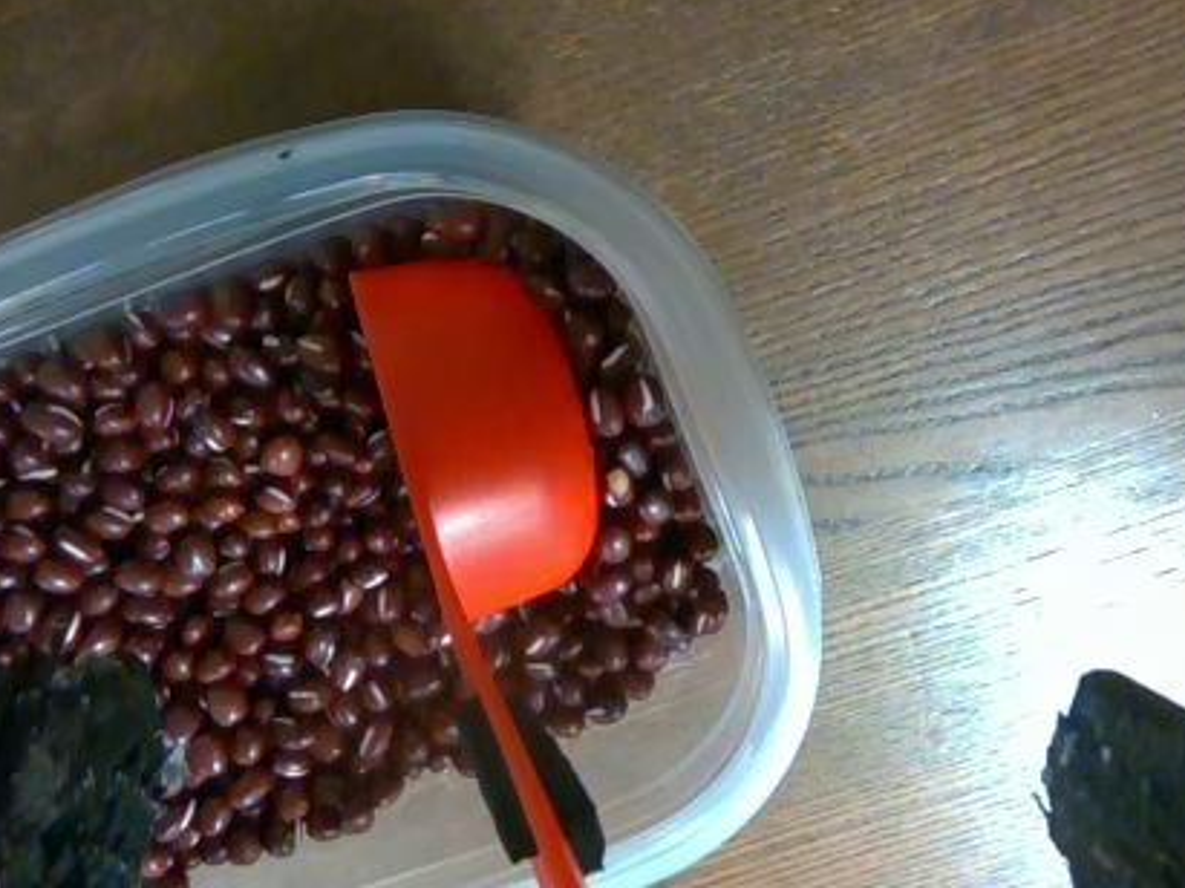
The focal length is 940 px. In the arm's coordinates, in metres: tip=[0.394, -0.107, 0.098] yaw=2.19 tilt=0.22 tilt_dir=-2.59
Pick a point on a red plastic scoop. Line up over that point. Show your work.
Red plastic scoop: pixel (491, 439)
Spot straight below the gripper: (615, 503)
Error right in the image ≈ -0.019 m
Error up in the image ≈ 0.015 m
Image right, in the arm's axes = (cos(yaw), sin(yaw)) = (cos(2.19), sin(2.19)) = (-0.580, 0.814)
Image up, in the arm's axes = (-sin(yaw), cos(yaw)) = (-0.814, -0.580)
Move = error right · image right + error up · image up = -0.019 · (-0.580, 0.814) + 0.015 · (-0.814, -0.580) = (-0.001, -0.024) m
Target = tip + move = (0.394, -0.107) + (-0.001, -0.024) = (0.393, -0.131) m
Length of the move = √((-0.001)² + (-0.024)²) = 0.024 m
Lined up already (within 0.02 m)? 0.024 ≥ 0.02, so no
